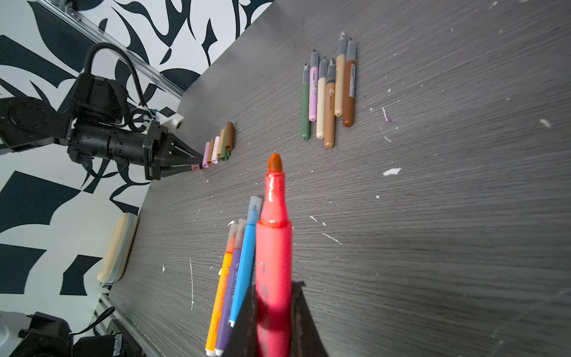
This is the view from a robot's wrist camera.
Is the uncapped red pen seen at 274,241 or is the surface at 350,332 the farther one from the camera?
[a] the uncapped red pen seen at 274,241
[b] the surface at 350,332
b
Identify the one closer to the camera: the surface at 288,79 or the surface at 318,155.
[a] the surface at 288,79
[b] the surface at 318,155
b
Which is closest to the camera between the surface at 453,199 and the surface at 257,157?
[a] the surface at 257,157
[b] the surface at 453,199
b
I'm trying to tell which is farther from the camera, the surface at 293,121 or the surface at 495,12.
[a] the surface at 293,121
[b] the surface at 495,12
a
